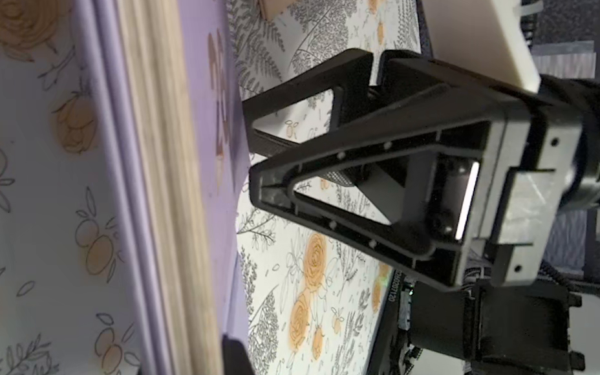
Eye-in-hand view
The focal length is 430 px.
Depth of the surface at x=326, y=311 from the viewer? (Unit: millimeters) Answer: Approx. 352 mm
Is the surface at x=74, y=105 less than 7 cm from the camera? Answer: No
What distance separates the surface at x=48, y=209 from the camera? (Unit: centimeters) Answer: Approx. 12.5 cm
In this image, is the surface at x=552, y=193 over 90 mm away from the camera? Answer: Yes
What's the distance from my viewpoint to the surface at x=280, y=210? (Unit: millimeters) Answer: Approx. 176 mm
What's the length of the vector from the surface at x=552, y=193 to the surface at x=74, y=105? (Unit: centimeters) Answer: Approx. 16.4 cm
